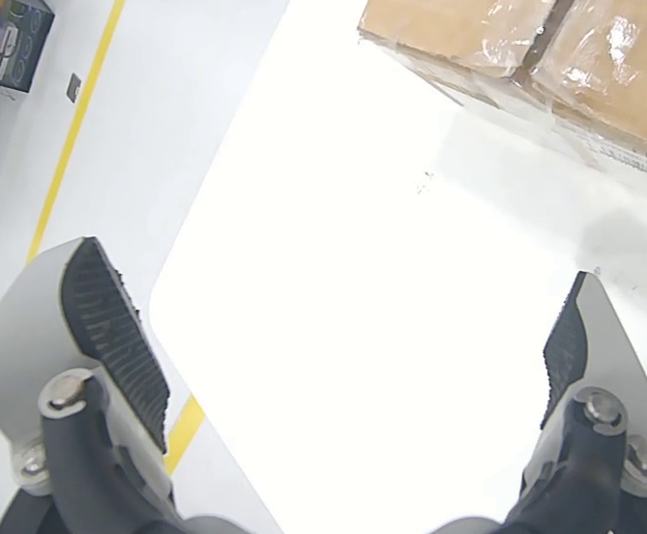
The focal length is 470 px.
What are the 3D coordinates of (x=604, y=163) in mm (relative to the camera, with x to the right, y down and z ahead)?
(188, -69, 296)

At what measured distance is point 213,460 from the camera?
60.21 inches

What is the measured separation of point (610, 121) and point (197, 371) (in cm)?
57.1

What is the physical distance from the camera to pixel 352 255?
1.580 ft

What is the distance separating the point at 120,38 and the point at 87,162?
56.4 cm

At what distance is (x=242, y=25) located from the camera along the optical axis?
1.491 meters

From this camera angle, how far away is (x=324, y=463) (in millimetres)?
500

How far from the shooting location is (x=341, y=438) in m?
0.488

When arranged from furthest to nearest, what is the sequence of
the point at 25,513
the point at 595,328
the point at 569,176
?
the point at 569,176 > the point at 595,328 > the point at 25,513

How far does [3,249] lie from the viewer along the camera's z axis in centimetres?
271.6

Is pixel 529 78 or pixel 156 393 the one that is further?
pixel 529 78

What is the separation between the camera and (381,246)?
460 millimetres

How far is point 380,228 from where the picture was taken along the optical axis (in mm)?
461

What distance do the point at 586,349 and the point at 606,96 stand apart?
0.487ft

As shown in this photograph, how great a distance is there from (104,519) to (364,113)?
45.7 centimetres

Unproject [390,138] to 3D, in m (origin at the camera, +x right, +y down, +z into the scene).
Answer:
(0.066, -0.127, 0.455)

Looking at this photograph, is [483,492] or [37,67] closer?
[483,492]

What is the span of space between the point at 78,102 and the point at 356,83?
216.6cm

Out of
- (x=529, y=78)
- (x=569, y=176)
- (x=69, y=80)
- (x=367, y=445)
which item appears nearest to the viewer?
(x=529, y=78)

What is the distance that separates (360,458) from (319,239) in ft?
0.759

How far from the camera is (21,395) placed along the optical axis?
8.6 cm

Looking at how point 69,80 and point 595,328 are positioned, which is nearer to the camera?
point 595,328

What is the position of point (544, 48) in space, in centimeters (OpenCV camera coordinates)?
(10.3, -10.2, 20.6)
